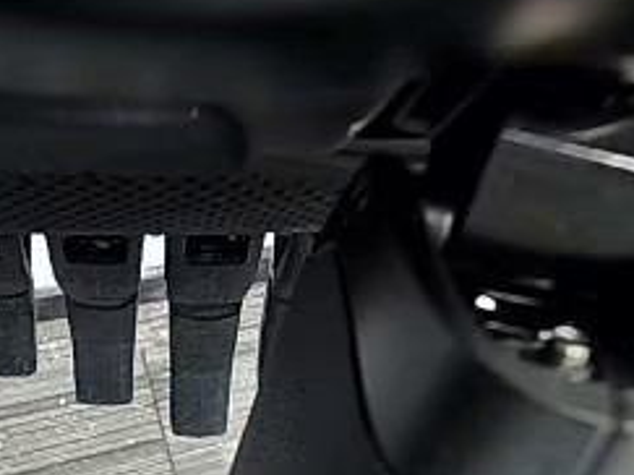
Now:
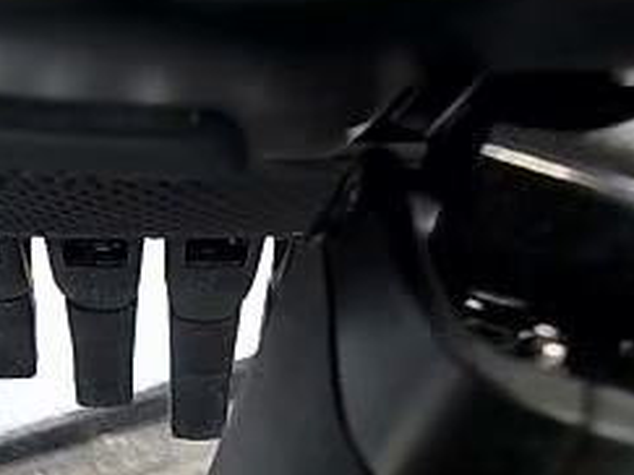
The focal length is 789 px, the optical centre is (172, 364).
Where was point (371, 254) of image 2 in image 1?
on the gripper
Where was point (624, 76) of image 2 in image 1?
on the gripper
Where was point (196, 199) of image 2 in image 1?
on the gripper
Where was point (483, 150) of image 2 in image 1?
on the gripper
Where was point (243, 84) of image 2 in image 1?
on the gripper
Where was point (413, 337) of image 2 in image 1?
on the gripper
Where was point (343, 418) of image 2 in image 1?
on the gripper
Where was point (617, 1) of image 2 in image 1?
on the gripper
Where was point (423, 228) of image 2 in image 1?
on the gripper
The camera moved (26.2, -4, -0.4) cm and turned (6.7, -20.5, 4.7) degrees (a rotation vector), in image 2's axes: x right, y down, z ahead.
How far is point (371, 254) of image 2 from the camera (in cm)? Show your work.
In image 1: it moves with the camera, so can't triangulate
Depth ≈ 6.7 cm
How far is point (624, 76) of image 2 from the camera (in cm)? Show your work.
In image 1: it moves with the camera, so can't triangulate
Depth ≈ 5.9 cm
